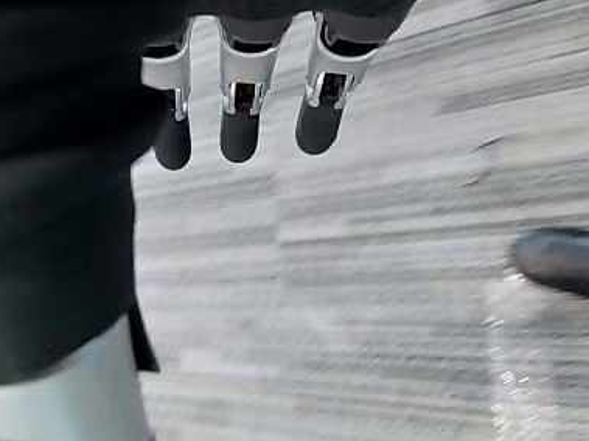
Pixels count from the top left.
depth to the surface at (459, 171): 25.4 in
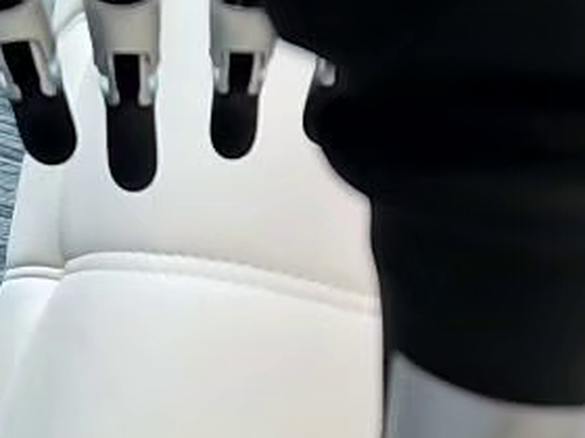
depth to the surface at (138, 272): 11.0 in
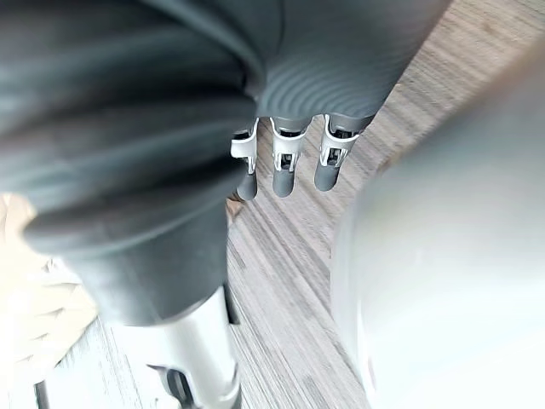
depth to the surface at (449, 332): 3.3 in
